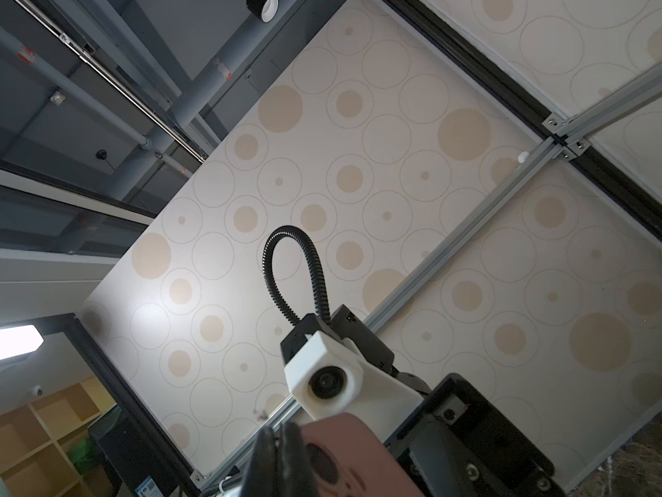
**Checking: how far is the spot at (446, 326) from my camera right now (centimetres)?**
That's 70.9 centimetres.

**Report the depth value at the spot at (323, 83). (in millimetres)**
It's roughly 753 millimetres from the lens.

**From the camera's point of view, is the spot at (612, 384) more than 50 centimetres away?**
yes

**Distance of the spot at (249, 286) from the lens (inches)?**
Close to 28.1 inches.

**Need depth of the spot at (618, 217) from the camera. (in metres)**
About 0.726 metres from the camera.

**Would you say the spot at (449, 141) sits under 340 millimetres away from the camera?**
no

